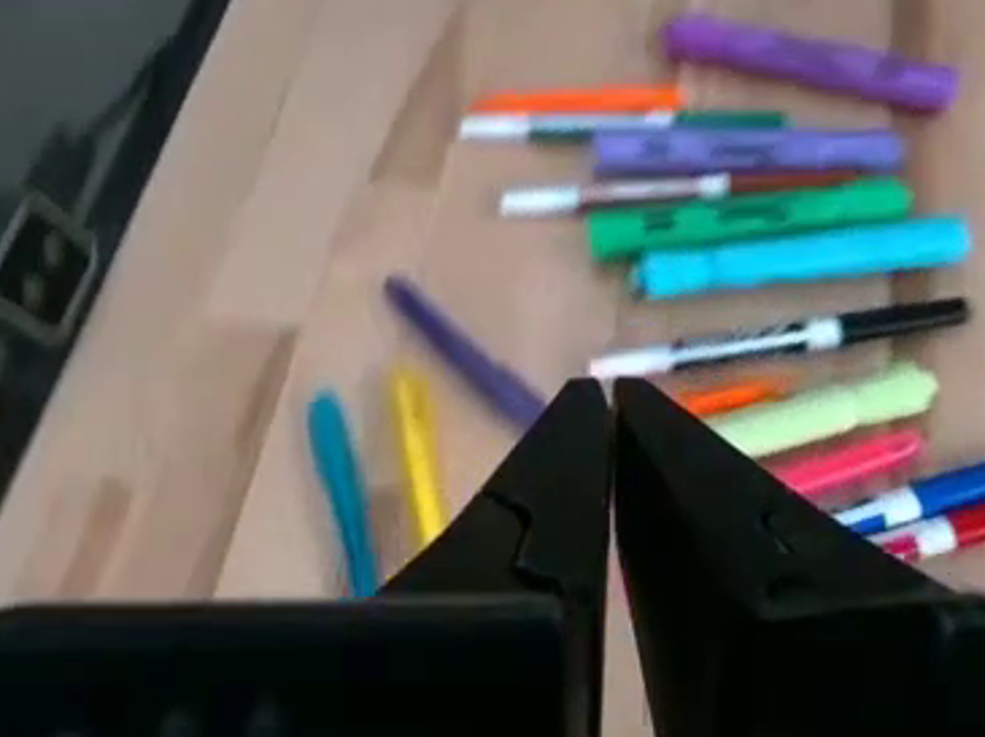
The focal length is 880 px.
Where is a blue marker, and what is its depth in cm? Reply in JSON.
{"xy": [873, 249], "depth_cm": 32.2}
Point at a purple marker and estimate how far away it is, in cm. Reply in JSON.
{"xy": [843, 68], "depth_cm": 36.4}
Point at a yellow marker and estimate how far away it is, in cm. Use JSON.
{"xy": [411, 395], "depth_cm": 32.7}
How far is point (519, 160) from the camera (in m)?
0.38
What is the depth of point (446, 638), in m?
0.04
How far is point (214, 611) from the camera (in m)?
0.04
